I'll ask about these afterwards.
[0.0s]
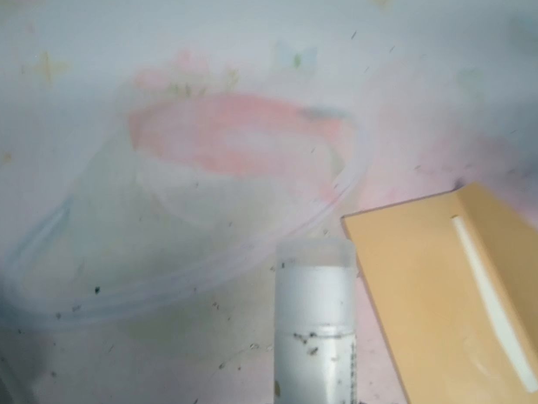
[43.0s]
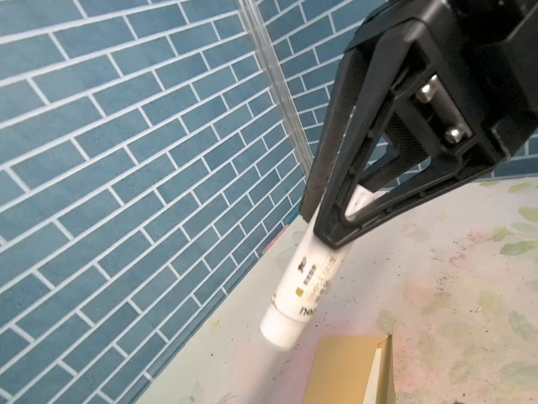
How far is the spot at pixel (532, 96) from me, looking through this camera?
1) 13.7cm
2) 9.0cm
2)

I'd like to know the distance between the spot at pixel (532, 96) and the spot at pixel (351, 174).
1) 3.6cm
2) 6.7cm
2)

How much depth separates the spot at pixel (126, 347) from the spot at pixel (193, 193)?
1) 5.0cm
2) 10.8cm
2)

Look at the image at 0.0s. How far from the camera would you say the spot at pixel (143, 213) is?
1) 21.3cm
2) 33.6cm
1)

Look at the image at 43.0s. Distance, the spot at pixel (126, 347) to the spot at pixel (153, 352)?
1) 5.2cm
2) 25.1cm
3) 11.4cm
1)

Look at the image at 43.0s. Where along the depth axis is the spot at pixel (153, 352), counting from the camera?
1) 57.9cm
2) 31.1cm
1)

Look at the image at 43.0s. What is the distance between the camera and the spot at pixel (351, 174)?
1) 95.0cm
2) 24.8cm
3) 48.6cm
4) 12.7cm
4)

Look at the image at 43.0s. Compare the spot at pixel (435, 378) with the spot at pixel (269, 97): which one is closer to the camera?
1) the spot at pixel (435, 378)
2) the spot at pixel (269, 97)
1)

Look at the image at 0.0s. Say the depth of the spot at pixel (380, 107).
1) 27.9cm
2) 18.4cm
1)

